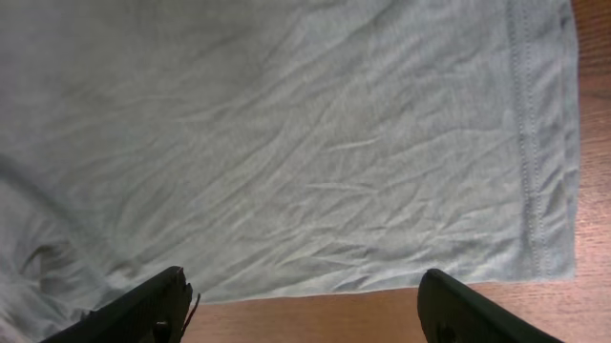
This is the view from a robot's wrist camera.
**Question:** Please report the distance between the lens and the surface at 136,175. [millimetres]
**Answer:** 249

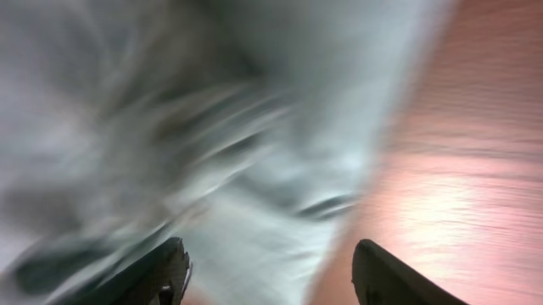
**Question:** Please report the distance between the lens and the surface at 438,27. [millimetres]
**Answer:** 108

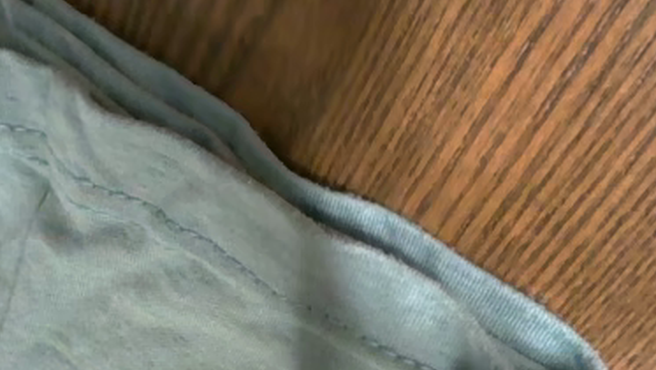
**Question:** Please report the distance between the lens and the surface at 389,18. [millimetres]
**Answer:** 79

